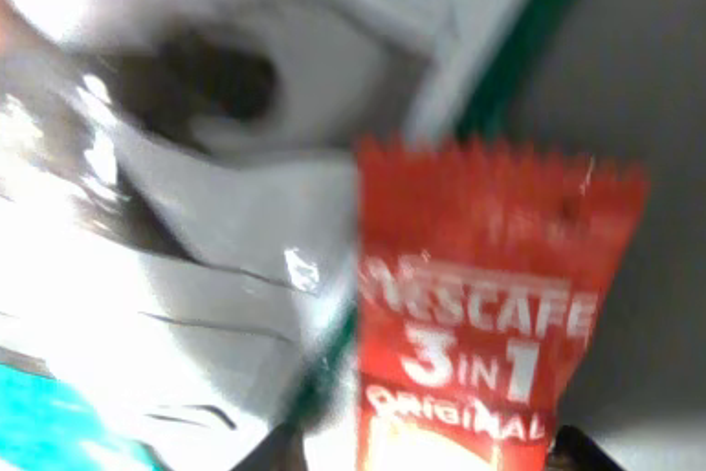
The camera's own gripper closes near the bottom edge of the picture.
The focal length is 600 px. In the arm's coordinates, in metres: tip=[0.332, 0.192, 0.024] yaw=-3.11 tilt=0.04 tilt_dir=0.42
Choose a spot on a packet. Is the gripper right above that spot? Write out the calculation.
Packet: at (496, 226)
Going straight down, the gripper lands at: (414, 458)
Error right in the image ≈ 0.010 m
Error up in the image ≈ 0.043 m
Image right, in the arm's axes = (cos(yaw), sin(yaw)) = (cos(-3.11), sin(-3.11)) = (-1.000, -0.032)
Image up, in the arm's axes = (-sin(yaw), cos(yaw)) = (0.032, -1.000)
Move = error right × image right + error up × image up = 0.010 × (-1.000, -0.032) + 0.043 × (0.032, -1.000) = (-0.009, -0.043) m
Target = tip + move = (0.332, 0.192) + (-0.009, -0.043) = (0.323, 0.149) m
Distance to move = √((-0.009)² + (-0.043)²) = 0.044 m
Lined up (within 0.02 m)? 0.044 ≥ 0.02, so no
